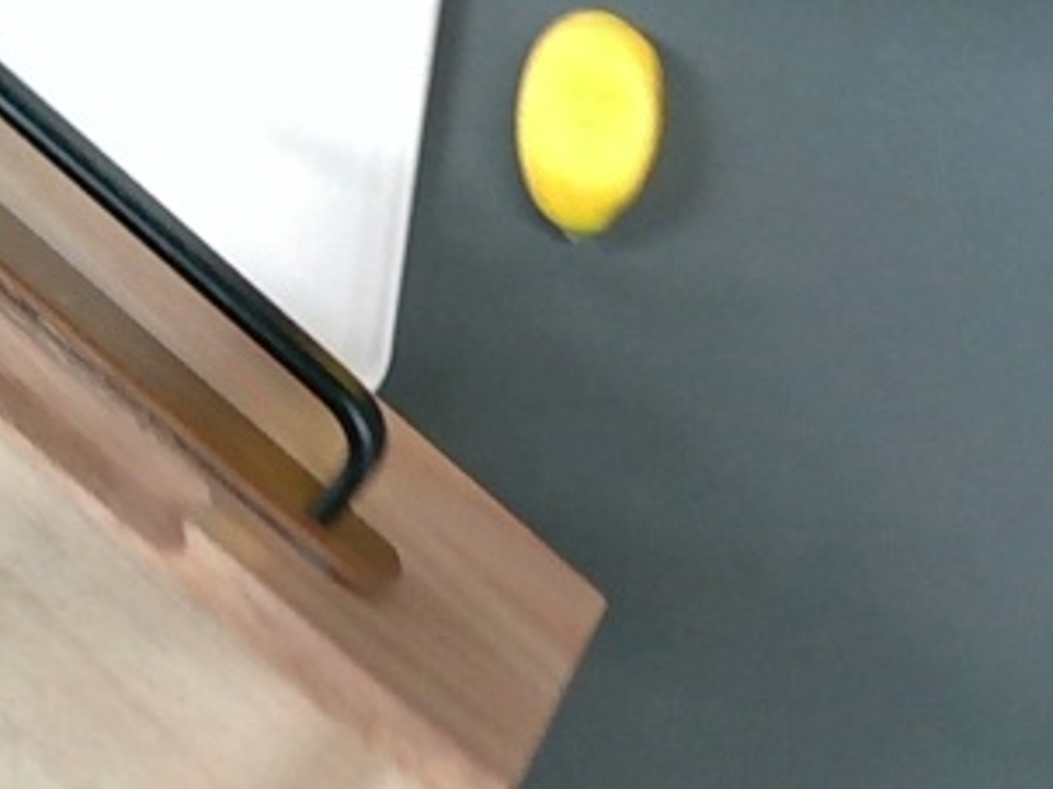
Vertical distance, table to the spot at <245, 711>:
207 millimeters
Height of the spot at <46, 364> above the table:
285 millimeters
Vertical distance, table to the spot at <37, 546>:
205 millimeters
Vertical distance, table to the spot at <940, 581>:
0 millimeters
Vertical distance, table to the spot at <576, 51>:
40 millimeters
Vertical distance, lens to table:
570 millimeters
